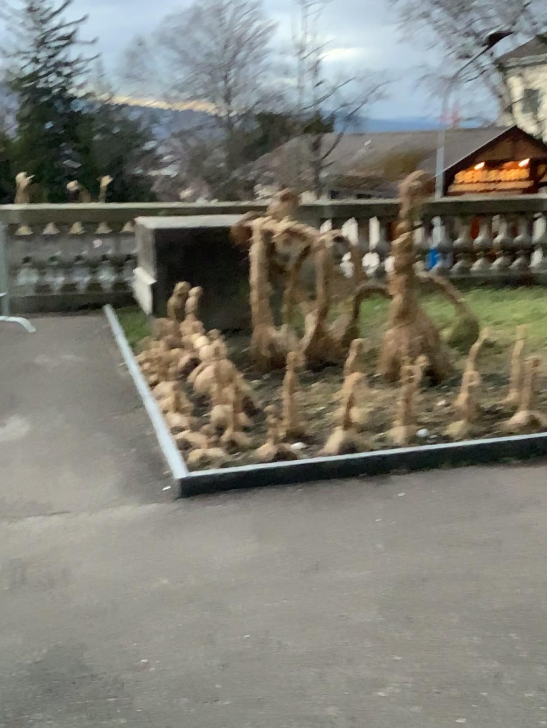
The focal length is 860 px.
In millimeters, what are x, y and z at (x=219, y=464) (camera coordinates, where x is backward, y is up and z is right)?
(-4065, -480, -257)

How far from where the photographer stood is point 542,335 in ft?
16.2

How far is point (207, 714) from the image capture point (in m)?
2.30

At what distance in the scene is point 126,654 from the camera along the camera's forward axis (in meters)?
2.59

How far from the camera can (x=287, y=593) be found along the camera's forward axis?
9.68 feet

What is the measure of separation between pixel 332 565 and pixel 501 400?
6.53ft

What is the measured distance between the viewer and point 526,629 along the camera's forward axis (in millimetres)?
2667

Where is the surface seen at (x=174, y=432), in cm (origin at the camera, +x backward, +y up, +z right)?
(-450, -36, -51)

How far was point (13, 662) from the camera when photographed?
2560 mm

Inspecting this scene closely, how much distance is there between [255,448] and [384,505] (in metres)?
0.84

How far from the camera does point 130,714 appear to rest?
90.6 inches

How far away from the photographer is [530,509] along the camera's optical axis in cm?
360

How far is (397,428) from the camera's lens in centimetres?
451

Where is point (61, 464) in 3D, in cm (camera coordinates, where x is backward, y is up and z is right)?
(-427, -50, -104)
